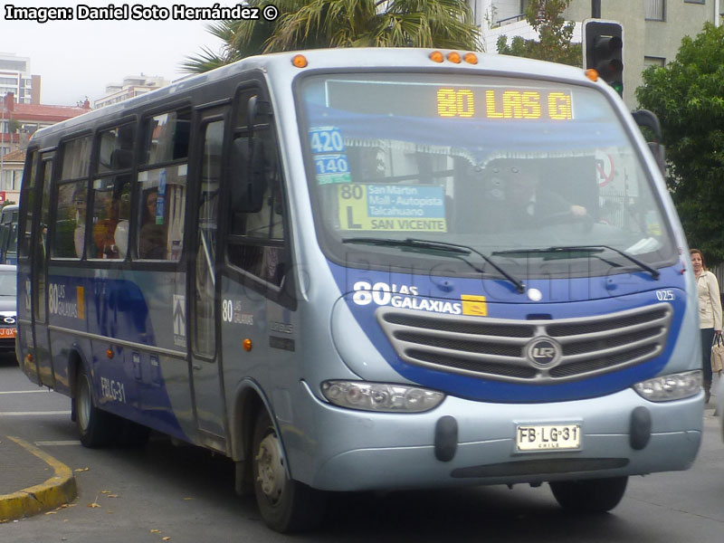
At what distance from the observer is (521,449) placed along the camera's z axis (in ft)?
20.4

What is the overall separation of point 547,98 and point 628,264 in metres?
1.19

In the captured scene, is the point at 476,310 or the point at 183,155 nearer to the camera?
the point at 476,310

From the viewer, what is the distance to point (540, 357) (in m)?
6.28

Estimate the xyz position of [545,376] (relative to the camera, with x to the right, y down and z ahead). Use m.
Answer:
(0.91, 0.52, 6.27)

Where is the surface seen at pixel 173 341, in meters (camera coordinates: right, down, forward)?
(-1.25, 0.46, 8.34)

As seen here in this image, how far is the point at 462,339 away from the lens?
20.4 ft

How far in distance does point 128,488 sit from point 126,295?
144 cm

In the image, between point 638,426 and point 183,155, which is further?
point 183,155

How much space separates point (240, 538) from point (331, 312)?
1640 millimetres

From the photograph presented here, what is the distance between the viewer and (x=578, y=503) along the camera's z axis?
7.78 metres

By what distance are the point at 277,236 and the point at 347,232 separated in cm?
45

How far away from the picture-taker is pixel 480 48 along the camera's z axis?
20281mm

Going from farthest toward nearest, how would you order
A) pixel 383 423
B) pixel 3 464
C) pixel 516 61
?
pixel 3 464, pixel 516 61, pixel 383 423

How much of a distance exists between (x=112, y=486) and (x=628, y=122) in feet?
14.5

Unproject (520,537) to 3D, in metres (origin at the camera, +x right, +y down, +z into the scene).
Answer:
(0.90, 1.50, 7.11)

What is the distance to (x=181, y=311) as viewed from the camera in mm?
8203

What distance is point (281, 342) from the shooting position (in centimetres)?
661

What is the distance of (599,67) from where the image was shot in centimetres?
1291

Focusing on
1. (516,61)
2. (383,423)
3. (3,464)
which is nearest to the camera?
(383,423)

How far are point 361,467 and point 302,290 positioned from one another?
3.09 ft

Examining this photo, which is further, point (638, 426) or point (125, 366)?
point (125, 366)

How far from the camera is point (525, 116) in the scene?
7.08 meters
